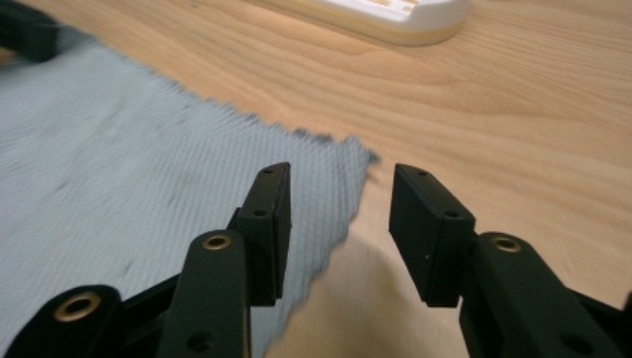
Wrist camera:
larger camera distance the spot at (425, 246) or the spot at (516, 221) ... the spot at (516, 221)
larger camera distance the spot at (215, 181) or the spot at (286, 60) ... the spot at (286, 60)
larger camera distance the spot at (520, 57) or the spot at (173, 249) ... the spot at (520, 57)
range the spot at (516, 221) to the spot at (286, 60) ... 5.7 inches
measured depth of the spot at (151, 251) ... 4.9 inches
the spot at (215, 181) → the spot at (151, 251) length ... 1.5 inches
